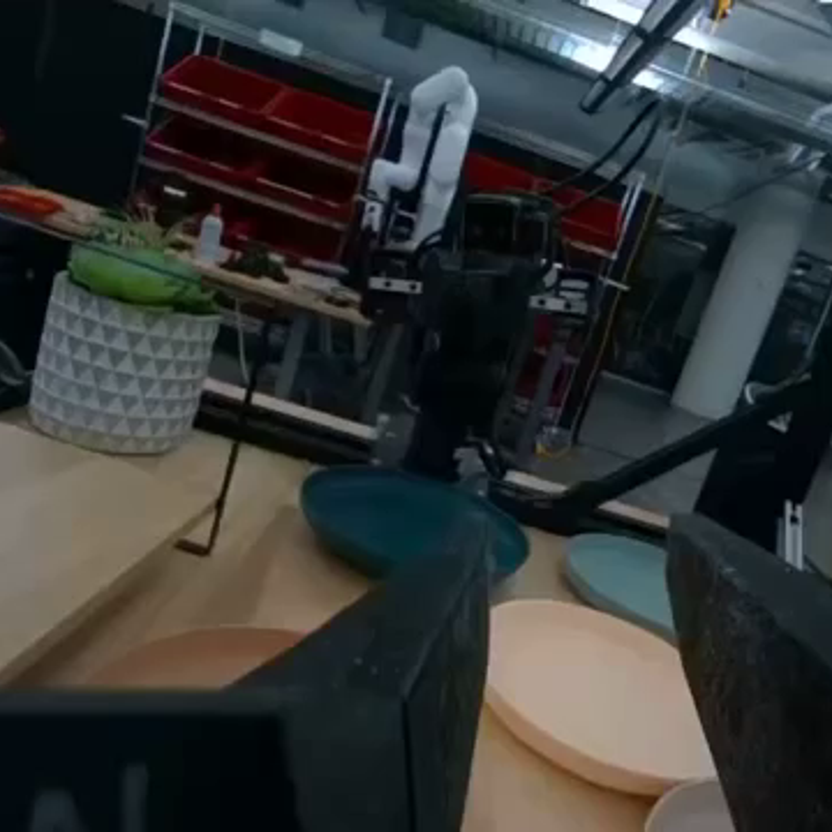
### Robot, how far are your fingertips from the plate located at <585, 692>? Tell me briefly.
About 16.7 inches straight-line.

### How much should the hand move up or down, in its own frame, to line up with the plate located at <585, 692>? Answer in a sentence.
The gripper should go 11.2 inches down.

